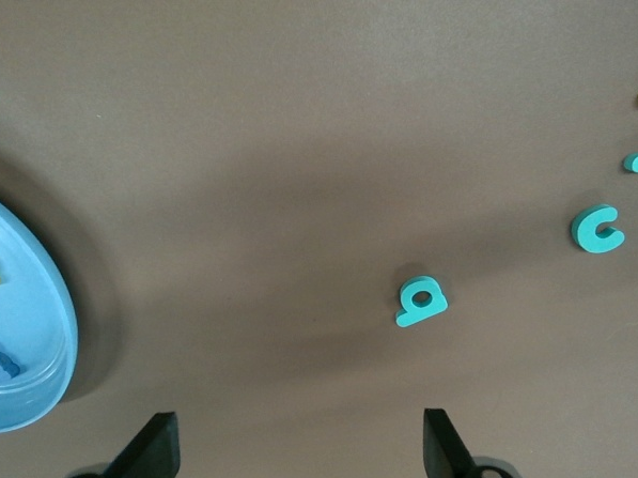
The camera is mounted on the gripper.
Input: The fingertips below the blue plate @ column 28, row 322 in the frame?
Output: yes
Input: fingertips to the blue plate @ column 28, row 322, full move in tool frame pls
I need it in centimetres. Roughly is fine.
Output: 19 cm to the left, 1 cm up, 11 cm forward
